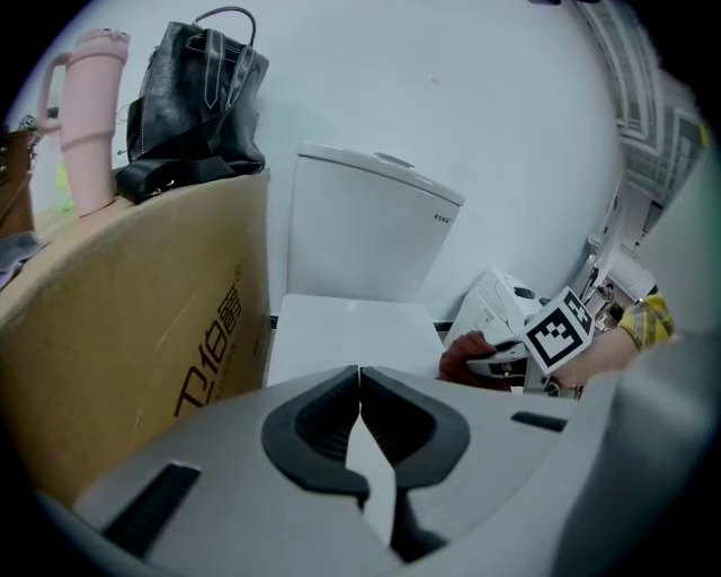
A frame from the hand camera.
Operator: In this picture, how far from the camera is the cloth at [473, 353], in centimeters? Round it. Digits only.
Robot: 24
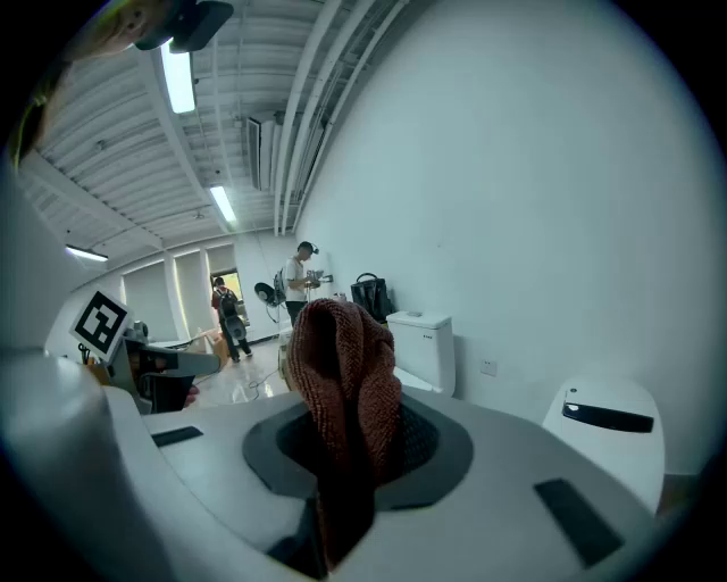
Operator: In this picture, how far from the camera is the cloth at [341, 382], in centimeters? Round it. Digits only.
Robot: 8
